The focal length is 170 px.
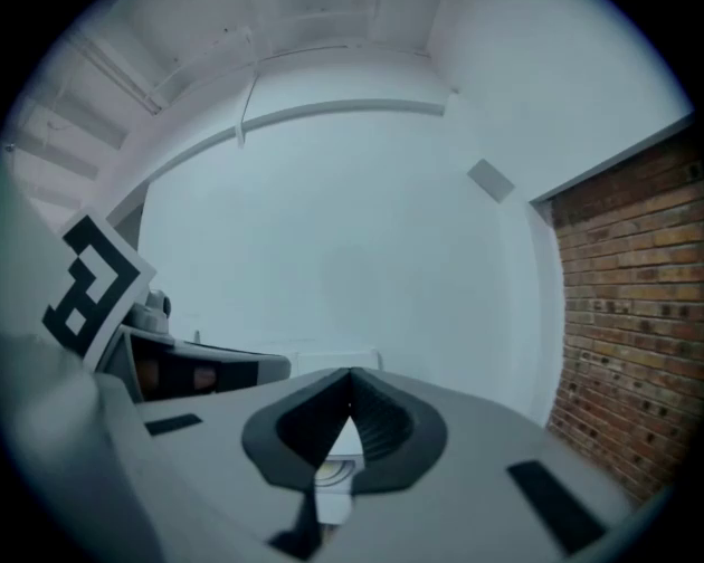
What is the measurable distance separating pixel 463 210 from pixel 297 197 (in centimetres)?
75.6

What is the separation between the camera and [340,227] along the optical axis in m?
0.680

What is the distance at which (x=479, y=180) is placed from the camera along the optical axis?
64.1cm

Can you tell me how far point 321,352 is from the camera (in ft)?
2.155

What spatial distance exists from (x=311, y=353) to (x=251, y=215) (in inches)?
26.76

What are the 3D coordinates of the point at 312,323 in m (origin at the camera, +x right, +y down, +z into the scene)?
(-0.162, 0.171, 0.669)

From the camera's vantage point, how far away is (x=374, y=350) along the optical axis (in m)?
0.647

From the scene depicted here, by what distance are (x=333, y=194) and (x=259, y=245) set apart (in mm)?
393

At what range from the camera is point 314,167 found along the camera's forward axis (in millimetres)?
695

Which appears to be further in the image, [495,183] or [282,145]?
[282,145]

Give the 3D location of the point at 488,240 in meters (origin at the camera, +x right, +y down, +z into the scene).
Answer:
(0.642, -0.193, 0.657)

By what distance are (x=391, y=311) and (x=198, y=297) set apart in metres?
0.956

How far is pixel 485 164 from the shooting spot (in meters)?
0.555

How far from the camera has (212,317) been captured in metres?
0.692

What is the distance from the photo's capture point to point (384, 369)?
0.644 meters

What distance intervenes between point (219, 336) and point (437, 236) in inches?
44.04

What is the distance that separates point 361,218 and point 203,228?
82.4 cm

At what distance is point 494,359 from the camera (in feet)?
2.067

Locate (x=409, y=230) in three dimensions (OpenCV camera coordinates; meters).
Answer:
(0.240, -0.212, 0.670)
